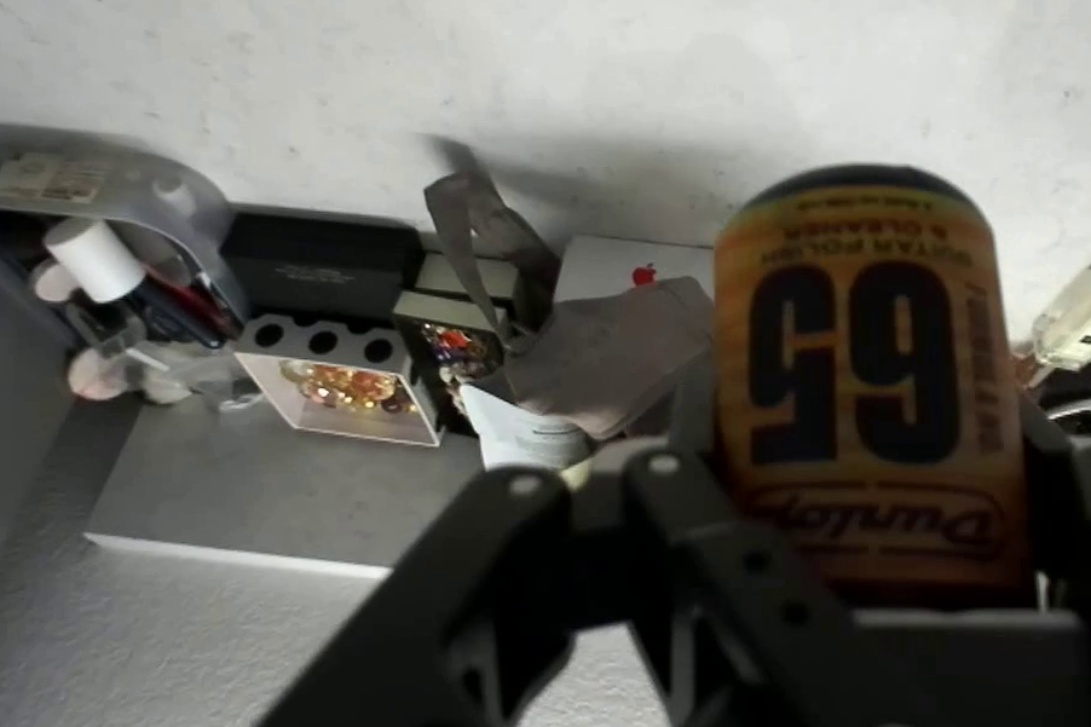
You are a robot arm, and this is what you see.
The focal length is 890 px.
Q1. Measured side to side, is the bottle at (870,353) larger than 2.8 centimetres?
A: Yes
B: No
A1. A

Q2. Tell me the distance from the viewpoint to the bottle at (870,353).
A: 22.6 centimetres
B: 13.0 centimetres
C: 39.3 centimetres
A2. B

Q3. From end to end, how long is the bottle at (870,353)?
A: 6.7 centimetres
B: 13.0 centimetres
A3. A

